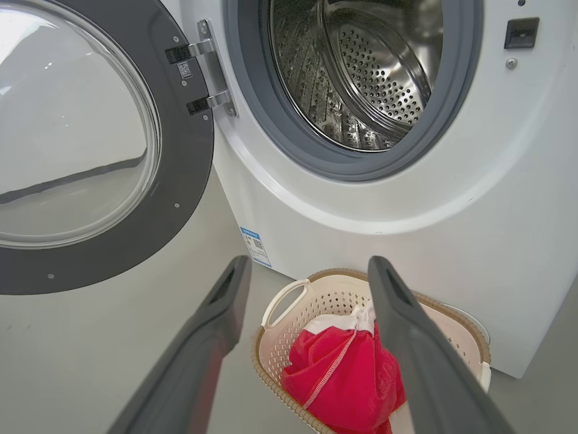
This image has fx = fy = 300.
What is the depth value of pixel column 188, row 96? 43.9 centimetres
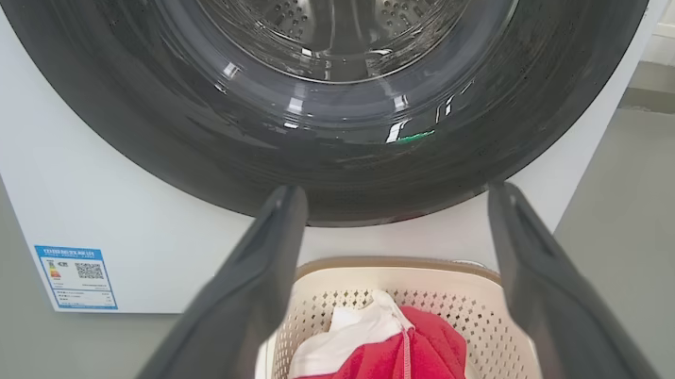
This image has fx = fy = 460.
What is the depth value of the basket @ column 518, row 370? 48.7 centimetres
